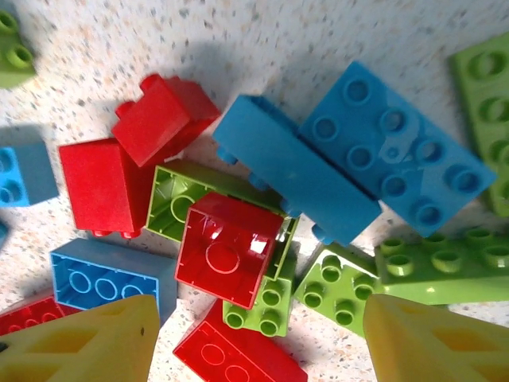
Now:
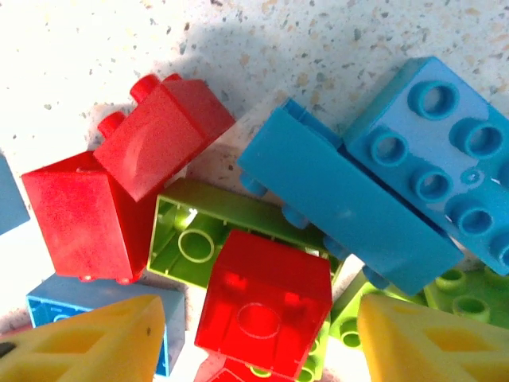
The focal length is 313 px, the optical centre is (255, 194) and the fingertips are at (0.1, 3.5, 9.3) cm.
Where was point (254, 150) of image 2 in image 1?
[224, 127]
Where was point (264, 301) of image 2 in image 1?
[227, 239]
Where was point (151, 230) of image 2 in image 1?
[150, 194]
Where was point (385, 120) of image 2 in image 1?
[322, 106]
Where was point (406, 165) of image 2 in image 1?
[340, 142]
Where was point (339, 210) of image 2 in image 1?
[286, 173]
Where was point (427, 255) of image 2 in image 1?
[354, 209]
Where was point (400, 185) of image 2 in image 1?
[335, 156]
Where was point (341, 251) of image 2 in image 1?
[294, 211]
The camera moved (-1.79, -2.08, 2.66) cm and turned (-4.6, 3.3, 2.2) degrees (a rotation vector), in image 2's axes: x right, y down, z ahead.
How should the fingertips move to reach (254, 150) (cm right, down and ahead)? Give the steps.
In image 1: (224, 127)
Lens distortion: small
Without the rotation = (224, 127) rotated by (4.6, -3.3, -2.2) degrees = (202, 101)
Shift in x = 202 - 254 = -52 px
Pixels from centre = 202 - 255 = -53 px
Depth = (focal length × move right - pixels from centre × move ahead) / shift = (313 × (-1.79) - (-53) × 2.66) / (-52) = (-560.27 - (-140.98)) / (-52) = -419.29 / (-52) = 8.1 cm
Right of the camera = (x - centre x) × depth / focal length = (254 - 255) × 8.1 / 313 = 0.0 cm
Down from the camera = (y - centre y) × depth / focal length = (150 - 194) × 8.1 / 313 = -1.1 cm
Offset = (right, down, depth) - fingertips = (0.0, -1.1, 8.1) - (0.1, 3.5, 9.3) = (-0.1, -4.6, -1.2) cm
If I closed now, would that point be between the fingertips? no
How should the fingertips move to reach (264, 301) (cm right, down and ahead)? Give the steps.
In image 1: (227, 239)
Lens distortion: small
Without the rotation = (227, 239) rotated by (4.6, -3.3, -2.2) degrees = (210, 215)
Shift in y = 215 - 301 = -86 px
Pixels from centre = 215 - 194 = 21 px
Depth = (focal length × move down - pixels from centre × move ahead) / shift = (313 × (-2.08) - 21 × 2.66) / (-86) = (-651.04 - 55.86) / (-86) = -706.9 / (-86) = 8.2 cm
Right of the camera = (x - centre x) × depth / focal length = (264 - 255) × 8.2 / 313 = 0.2 cm
Down from the camera = (y - centre y) × depth / focal length = (301 - 194) × 8.2 / 313 = 2.8 cm
Offset = (right, down, depth) - fingertips = (0.2, 2.8, 8.2) - (0.1, 3.5, 9.3) = (0.1, -0.7, -1.1) cm
If I closed now, would that point be between the fingertips? maybe
